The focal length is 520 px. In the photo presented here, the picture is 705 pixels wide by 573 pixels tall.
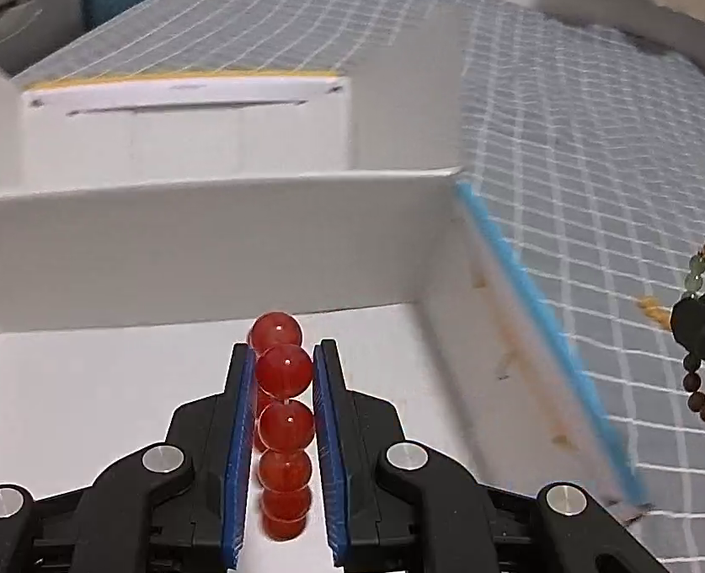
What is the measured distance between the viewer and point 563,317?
420 mm

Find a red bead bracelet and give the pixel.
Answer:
(284, 427)

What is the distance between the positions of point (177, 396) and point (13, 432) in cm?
11.1

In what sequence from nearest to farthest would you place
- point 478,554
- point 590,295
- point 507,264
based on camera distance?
point 478,554
point 507,264
point 590,295

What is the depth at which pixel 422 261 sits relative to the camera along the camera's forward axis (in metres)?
0.37

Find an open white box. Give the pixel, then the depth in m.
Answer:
[84, 402], 0.292 m

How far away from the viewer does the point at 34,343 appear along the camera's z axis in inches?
12.22

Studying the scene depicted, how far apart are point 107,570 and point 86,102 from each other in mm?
492

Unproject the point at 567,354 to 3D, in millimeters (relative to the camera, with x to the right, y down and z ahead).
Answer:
(104, 34, 235)

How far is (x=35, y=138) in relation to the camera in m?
0.42

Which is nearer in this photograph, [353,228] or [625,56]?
[353,228]

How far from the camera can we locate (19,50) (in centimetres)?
68.6

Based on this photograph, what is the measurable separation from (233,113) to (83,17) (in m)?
0.65

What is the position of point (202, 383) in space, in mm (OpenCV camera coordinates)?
(-95, 64, 321)

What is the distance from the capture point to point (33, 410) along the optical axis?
0.28 meters

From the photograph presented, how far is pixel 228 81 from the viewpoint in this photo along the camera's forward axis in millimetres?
476

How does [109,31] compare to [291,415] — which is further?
[109,31]

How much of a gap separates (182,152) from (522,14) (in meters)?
0.94

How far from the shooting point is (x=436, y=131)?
1.140ft
